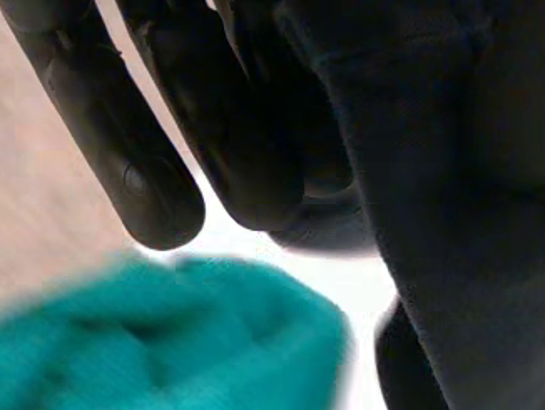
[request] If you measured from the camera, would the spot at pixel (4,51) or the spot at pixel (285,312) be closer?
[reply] the spot at pixel (285,312)
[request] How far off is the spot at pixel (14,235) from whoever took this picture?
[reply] approx. 27.6 inches
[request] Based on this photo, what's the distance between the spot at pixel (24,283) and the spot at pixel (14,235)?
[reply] approx. 2.0 inches
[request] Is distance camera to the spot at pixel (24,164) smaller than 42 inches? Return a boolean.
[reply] true
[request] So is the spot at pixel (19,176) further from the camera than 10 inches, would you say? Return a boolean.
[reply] true
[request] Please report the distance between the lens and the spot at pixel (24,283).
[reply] approx. 27.9 inches
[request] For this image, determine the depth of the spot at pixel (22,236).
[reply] approx. 27.7 inches
